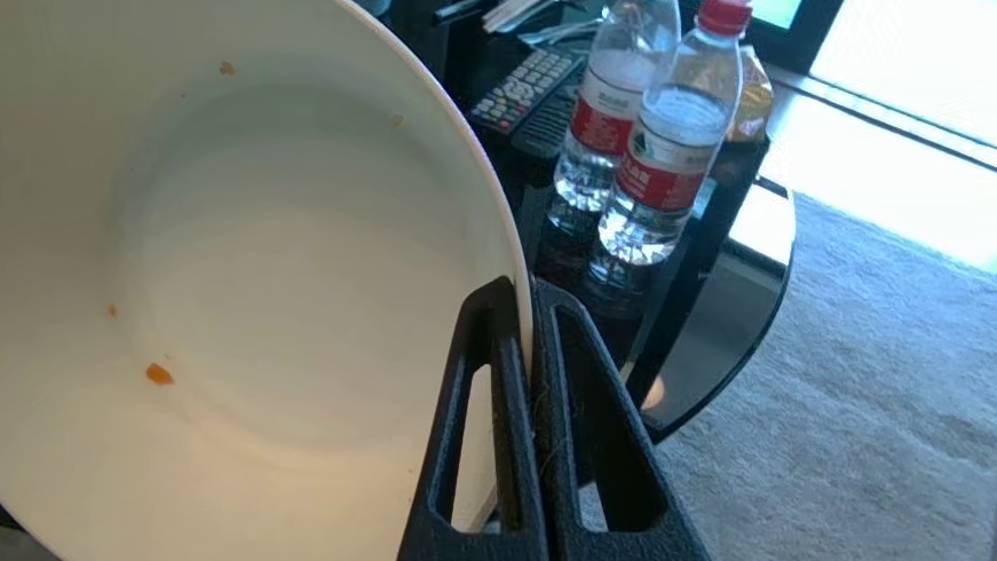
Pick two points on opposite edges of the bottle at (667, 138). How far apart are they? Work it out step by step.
Physical span ≈ 6.2 cm
Opposite edges: (634, 124), (714, 158)
Span in pixels = √((714 − 634)² + (158 − 124)²) = 87 px
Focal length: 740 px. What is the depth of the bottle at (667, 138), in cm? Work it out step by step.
Distance from the camera = focal length × physical span ÷ span in pixels = 740 × 6.2 ÷ 87 = 52.7 cm
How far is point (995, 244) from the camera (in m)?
1.428
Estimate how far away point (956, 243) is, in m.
1.420
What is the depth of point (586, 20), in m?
0.901
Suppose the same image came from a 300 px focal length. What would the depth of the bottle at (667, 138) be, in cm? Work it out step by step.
Distance from the camera = focal length × physical span ÷ span in pixels = 300 × 6.2 ÷ 87 = 21.4 cm
